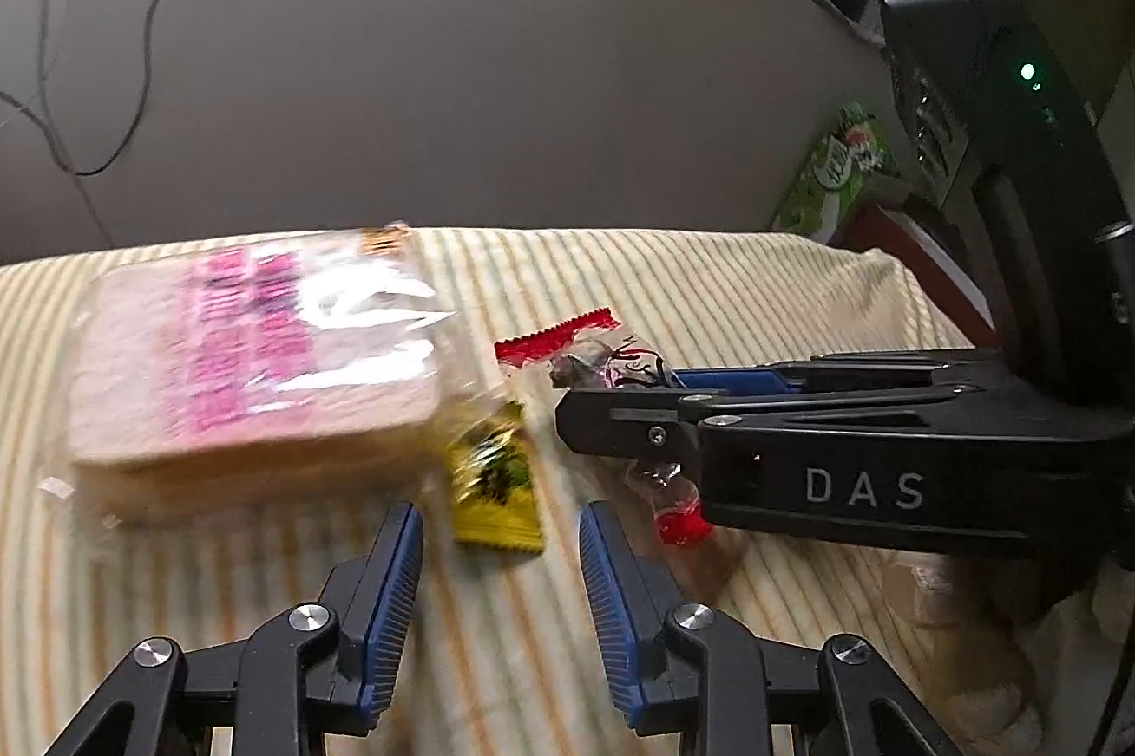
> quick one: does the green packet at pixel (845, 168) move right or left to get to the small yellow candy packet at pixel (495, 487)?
left
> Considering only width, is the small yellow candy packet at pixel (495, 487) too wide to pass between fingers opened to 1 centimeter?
Yes.
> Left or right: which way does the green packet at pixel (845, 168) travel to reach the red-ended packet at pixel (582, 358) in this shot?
left
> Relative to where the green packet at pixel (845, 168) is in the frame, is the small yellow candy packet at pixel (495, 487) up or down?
down
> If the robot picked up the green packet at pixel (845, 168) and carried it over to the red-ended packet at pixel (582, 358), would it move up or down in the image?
down
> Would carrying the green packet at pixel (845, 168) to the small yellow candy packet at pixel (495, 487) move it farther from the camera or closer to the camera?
closer
